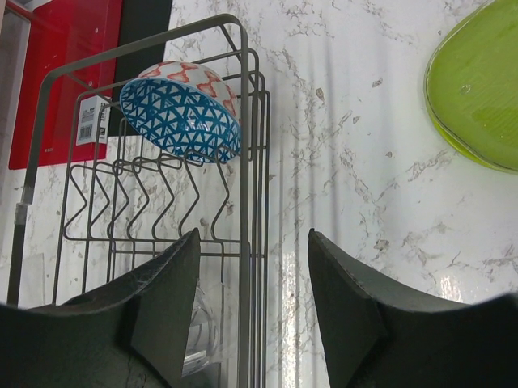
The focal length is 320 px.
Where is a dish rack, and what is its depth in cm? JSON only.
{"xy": [130, 202], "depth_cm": 41.6}
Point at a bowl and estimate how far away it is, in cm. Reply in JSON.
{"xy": [179, 104], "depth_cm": 31.0}
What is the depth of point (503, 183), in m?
0.249
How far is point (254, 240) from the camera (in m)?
0.332
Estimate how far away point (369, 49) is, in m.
0.311
